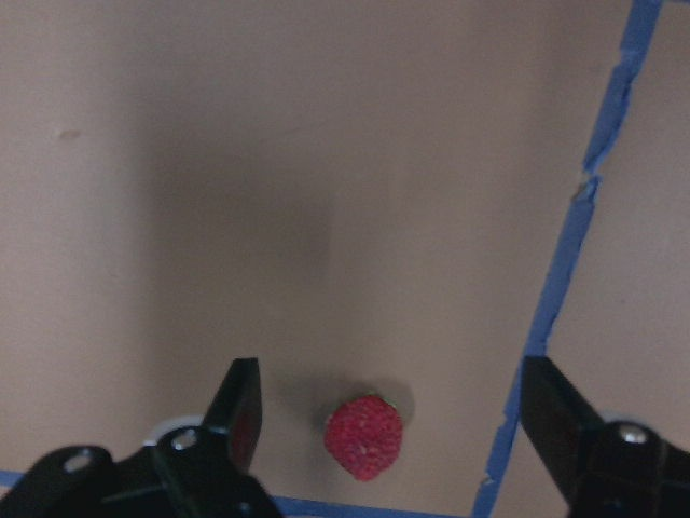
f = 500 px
Which ways, and how much each, should the gripper shift so its fingertips land on the strawberry?
A) left by 0.9cm, then down by 4.2cm, then forward by 3.5cm B) left by 0.9cm, then up by 4.2cm, then forward by 3.5cm
A
